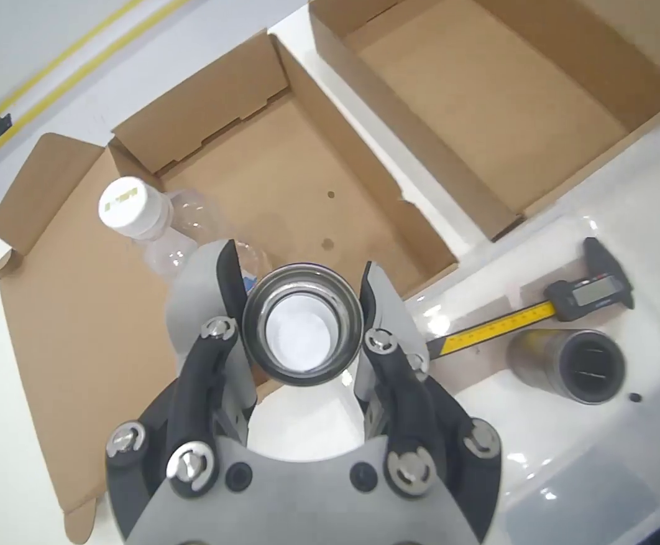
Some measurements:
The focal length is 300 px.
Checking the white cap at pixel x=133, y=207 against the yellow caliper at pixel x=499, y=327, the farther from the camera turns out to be the yellow caliper.
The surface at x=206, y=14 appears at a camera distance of 148.7 cm.
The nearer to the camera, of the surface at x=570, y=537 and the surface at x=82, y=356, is the surface at x=570, y=537.
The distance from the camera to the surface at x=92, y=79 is 147.3 cm.
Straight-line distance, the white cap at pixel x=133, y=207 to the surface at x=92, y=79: 211.6 cm.
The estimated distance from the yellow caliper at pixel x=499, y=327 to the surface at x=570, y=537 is 18.9 cm.
